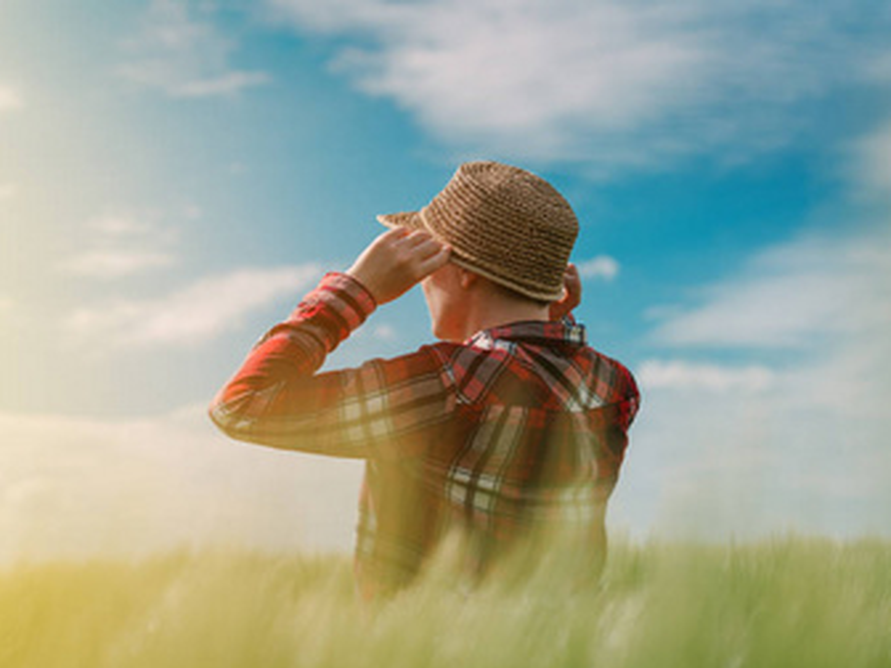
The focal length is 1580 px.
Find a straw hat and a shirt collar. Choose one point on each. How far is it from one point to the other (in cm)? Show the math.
Straw hat: at (502, 226), depth ≈ 214.3 cm
Shirt collar: at (531, 332), depth ≈ 208.0 cm
Difference across the image ≈ 15.0 cm
Depth difference = 214.3 - 208.0 = 6.3 cm
Total distance = √(difference across the image² + depth difference²) = √(15.0² + 6.3²) = 16.3 cm
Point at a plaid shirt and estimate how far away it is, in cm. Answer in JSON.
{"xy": [444, 433], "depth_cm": 202.0}
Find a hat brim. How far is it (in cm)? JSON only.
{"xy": [470, 263], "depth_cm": 215.2}
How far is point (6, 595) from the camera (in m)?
1.637
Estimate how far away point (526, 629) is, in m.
1.580
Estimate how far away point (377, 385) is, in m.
1.980
